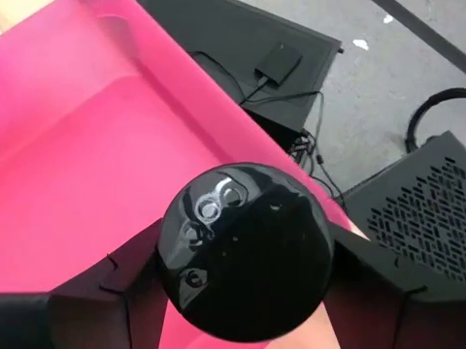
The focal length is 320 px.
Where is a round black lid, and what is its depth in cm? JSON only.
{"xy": [245, 253], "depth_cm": 7.4}
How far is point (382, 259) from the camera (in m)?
0.073
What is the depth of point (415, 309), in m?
0.057
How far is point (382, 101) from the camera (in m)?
1.136
